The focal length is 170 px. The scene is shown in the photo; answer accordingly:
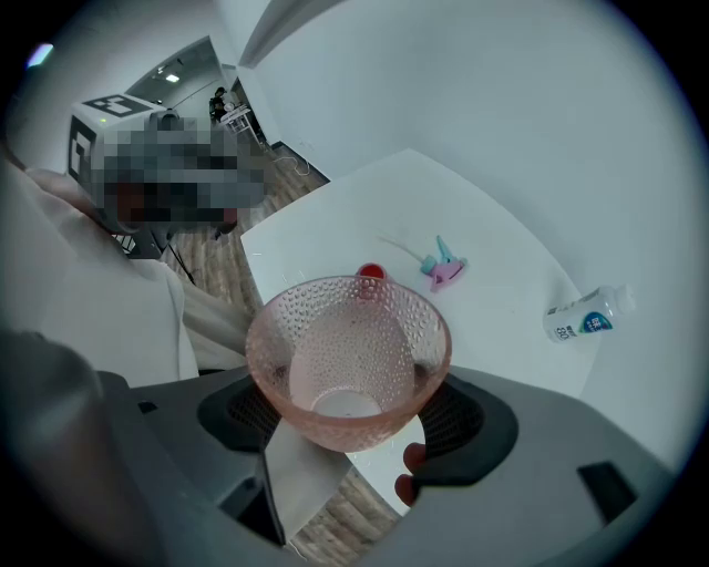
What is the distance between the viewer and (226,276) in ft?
4.485

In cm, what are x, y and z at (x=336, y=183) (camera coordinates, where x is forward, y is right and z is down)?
(43.1, -4.3, -28.0)

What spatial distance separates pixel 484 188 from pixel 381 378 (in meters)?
0.571

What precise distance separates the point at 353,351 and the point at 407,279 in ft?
0.737

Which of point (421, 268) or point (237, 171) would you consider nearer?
point (237, 171)

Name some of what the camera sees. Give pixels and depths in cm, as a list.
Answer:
- cup (349, 352): 10.2 cm

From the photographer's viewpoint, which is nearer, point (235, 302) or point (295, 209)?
point (295, 209)

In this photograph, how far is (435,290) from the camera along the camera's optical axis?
0.919 feet

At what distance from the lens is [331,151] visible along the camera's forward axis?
110.5 cm

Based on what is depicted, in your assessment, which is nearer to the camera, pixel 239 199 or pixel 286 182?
pixel 239 199

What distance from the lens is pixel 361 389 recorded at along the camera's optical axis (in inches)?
4.07

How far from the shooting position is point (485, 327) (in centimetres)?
24.2

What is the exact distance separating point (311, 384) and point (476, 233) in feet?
1.347

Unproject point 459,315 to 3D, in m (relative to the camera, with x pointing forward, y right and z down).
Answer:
(0.258, 0.185, 0.056)

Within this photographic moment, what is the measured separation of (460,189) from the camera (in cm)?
36.8

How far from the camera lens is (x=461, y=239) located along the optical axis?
31.1cm

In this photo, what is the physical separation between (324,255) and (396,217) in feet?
0.592

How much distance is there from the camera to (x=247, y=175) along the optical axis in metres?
0.105
